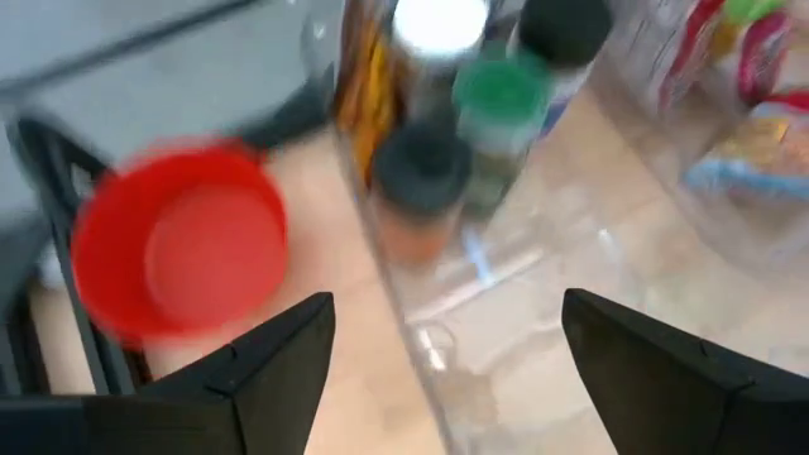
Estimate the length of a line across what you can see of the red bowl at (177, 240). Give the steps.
Physical span ≈ 11.2 cm
Edge pixels: (161, 153), (197, 332)
Span in the image = √((197 - 161)² + (332 - 153)²) = 183 px
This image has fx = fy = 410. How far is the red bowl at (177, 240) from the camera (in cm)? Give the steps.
Distance = focal length × physical span / span in the image = 410 × 11.2 / 183 = 25.1 cm
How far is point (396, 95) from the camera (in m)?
0.22
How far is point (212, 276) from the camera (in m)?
0.27
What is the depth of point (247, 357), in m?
0.07
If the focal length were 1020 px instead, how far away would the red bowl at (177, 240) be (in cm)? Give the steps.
Distance = focal length × physical span / span in the image = 1020 × 11.2 / 183 = 62.4 cm
